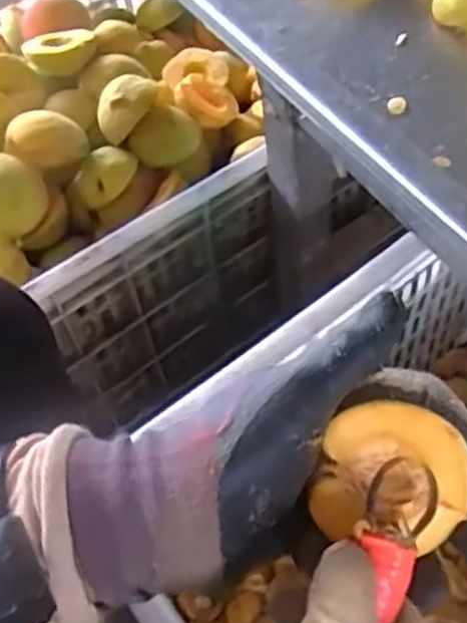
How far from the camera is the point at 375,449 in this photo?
0.282 metres

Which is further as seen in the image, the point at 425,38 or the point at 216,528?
the point at 425,38

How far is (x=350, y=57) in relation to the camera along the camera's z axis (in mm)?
500

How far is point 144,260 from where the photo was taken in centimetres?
64.6

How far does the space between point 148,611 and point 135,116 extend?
39.8 cm

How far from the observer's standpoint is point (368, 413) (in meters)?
0.282

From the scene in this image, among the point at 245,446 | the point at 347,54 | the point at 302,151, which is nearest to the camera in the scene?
the point at 245,446

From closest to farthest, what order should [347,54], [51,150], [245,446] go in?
1. [245,446]
2. [347,54]
3. [51,150]

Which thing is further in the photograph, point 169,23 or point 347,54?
point 169,23

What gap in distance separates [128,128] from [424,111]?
0.284 metres

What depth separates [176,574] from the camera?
0.900 ft

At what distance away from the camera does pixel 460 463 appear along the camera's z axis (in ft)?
0.910

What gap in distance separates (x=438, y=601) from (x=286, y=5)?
1.607 feet

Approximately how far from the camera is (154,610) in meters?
0.426

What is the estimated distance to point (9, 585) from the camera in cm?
22.6

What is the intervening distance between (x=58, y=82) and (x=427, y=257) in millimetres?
375

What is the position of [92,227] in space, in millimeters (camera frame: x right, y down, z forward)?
(-121, -74, 667)

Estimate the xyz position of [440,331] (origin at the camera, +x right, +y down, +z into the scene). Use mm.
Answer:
(204, 19, 732)

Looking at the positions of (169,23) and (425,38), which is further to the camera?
(169,23)

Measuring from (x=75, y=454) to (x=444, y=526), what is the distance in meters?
0.136

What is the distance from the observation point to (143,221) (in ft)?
1.992

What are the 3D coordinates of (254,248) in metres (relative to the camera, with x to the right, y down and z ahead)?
(0.021, -0.063, 0.740)

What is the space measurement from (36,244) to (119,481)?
0.432 meters
